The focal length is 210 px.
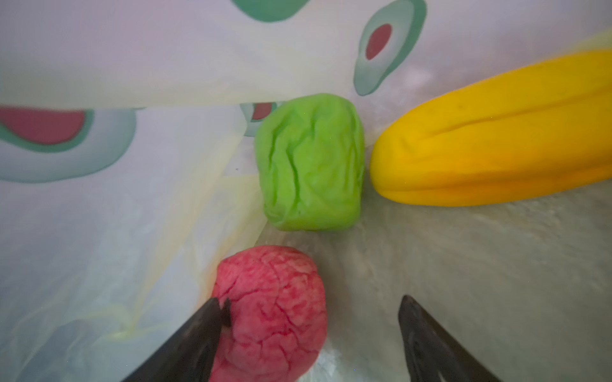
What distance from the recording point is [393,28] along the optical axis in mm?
180

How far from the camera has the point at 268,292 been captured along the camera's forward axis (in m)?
0.10

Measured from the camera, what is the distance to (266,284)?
3.86 inches

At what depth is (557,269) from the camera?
99 mm

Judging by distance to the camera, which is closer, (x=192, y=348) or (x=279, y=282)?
(x=192, y=348)

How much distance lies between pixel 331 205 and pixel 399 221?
1.96 inches

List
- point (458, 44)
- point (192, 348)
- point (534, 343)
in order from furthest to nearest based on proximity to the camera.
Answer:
point (458, 44) > point (534, 343) > point (192, 348)

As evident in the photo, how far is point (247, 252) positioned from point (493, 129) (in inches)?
4.85

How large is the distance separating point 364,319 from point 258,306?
6.9 centimetres

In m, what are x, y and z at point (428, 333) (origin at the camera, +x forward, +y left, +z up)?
(0.072, -0.040, -0.047)

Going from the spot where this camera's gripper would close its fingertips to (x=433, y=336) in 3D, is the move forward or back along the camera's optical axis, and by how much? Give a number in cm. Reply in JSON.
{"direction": "back", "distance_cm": 2.4}

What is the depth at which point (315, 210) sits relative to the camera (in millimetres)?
115

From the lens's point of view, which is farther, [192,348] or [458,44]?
[458,44]

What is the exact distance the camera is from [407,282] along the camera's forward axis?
12.4cm

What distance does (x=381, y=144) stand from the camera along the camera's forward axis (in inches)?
4.73

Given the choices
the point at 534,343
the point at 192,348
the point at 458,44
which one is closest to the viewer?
the point at 192,348

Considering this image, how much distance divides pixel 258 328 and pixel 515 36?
21.6 centimetres

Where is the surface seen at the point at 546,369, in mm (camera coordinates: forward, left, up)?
(92, -103, -74)

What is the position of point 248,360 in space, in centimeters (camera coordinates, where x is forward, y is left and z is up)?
(8.8, 2.4, -6.7)

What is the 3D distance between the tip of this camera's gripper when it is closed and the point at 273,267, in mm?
22

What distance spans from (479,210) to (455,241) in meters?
0.02

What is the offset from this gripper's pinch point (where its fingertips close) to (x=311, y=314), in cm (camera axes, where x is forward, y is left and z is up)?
(0.4, -0.3, -0.5)

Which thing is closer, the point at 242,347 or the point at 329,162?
the point at 242,347

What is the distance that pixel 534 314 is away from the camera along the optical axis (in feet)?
0.32

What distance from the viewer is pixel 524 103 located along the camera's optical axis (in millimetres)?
87

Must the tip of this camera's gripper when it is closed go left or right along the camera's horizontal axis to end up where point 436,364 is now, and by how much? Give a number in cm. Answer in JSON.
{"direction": "right", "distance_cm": 4.2}

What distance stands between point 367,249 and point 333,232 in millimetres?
25
